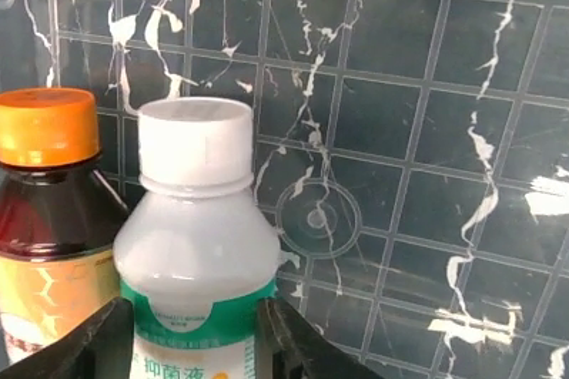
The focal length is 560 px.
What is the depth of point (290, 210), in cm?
17.1
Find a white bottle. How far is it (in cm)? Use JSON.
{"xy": [196, 250], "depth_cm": 13.6}
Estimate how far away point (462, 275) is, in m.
0.160
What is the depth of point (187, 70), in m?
0.163
